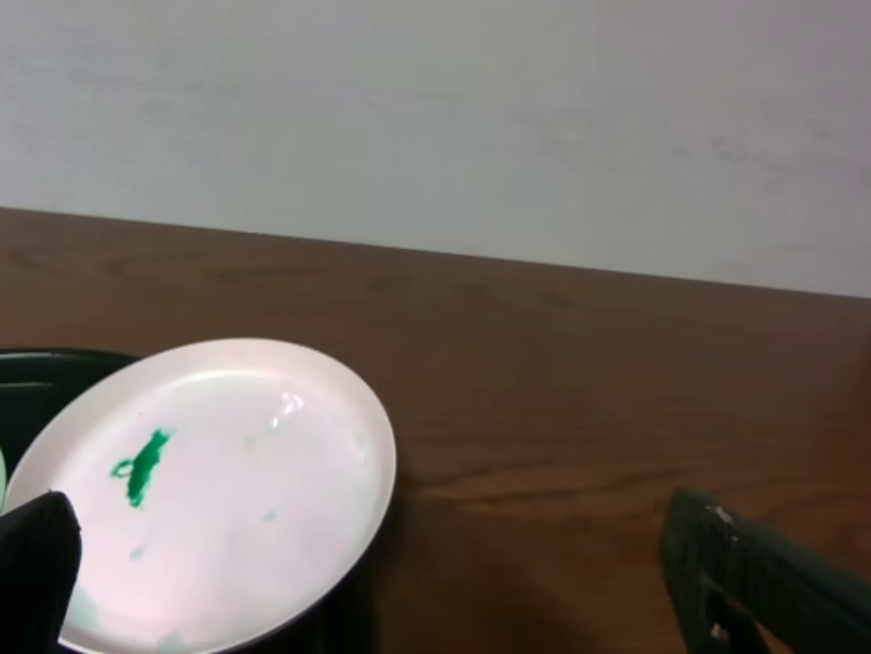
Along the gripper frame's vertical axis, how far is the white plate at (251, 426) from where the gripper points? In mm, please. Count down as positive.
+111
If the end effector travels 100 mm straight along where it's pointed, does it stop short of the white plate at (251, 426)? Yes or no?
Yes.
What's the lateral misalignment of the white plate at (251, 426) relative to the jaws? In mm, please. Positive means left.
+59
